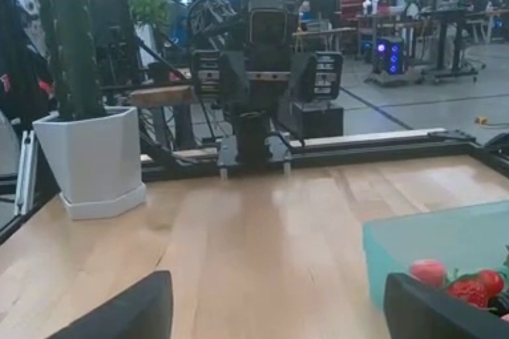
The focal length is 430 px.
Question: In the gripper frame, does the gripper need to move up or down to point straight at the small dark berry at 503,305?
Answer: It's down.

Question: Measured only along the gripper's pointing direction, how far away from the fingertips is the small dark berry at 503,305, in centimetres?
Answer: Something like 16.6 cm.

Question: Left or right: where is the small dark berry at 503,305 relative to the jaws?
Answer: Right, I think.

